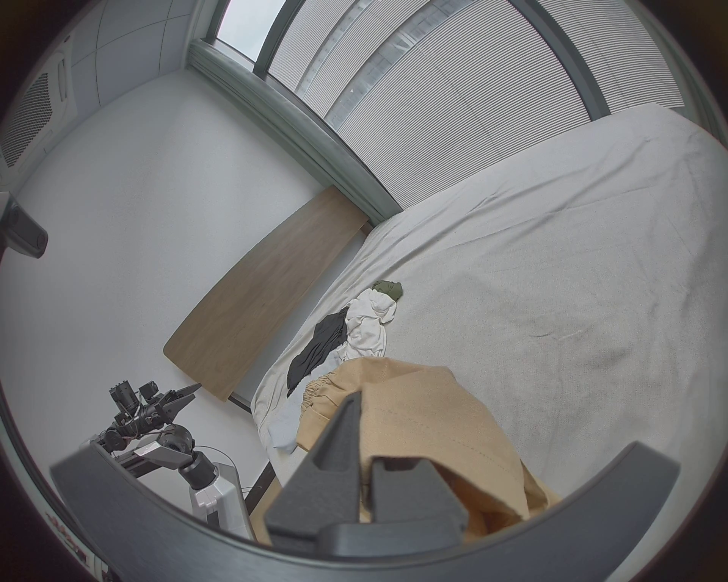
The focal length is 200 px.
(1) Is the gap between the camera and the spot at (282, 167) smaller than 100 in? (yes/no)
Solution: yes
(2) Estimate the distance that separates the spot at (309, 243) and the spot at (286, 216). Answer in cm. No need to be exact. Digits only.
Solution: 26
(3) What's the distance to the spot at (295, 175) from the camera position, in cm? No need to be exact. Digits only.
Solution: 129
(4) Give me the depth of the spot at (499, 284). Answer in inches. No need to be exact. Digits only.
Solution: 13
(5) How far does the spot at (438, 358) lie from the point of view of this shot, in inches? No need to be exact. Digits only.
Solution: 13
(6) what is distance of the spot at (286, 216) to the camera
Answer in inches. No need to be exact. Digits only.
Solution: 47
